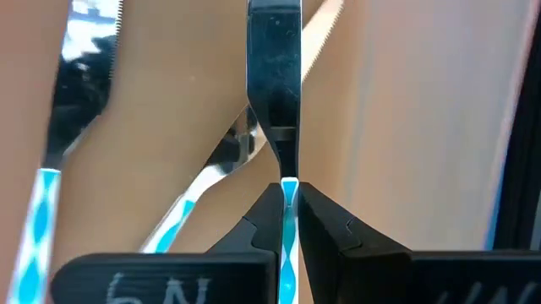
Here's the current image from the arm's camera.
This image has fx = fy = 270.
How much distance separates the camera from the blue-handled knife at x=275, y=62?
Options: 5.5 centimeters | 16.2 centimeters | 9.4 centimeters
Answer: 9.4 centimeters
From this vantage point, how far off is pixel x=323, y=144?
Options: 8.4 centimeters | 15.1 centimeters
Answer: 15.1 centimeters
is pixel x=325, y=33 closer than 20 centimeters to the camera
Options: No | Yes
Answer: Yes
